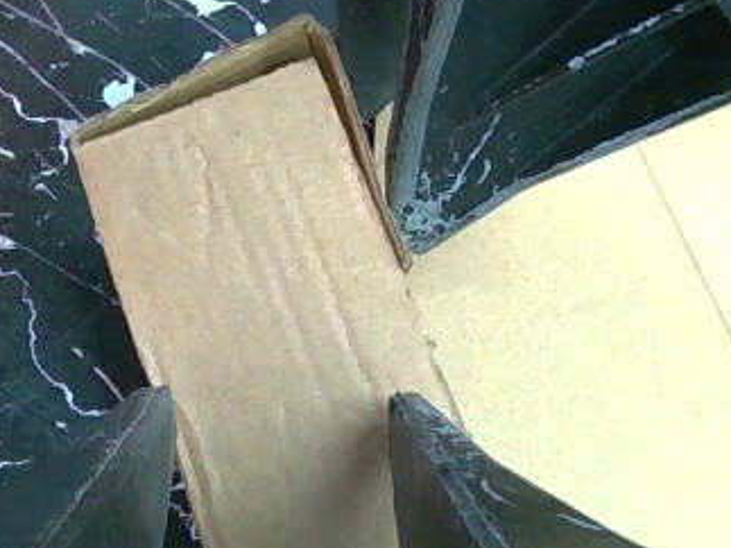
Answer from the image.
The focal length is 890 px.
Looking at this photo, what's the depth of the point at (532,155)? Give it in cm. About 18.0 centimeters from the camera.
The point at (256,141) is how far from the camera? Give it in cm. I'd estimate 16.3 centimeters.
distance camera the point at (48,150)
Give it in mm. It's roughly 254 millimeters from the lens.
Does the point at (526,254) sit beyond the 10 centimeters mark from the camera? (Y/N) Y
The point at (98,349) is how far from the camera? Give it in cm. About 23.9 centimeters from the camera.
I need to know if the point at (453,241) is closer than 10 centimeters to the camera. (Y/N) N
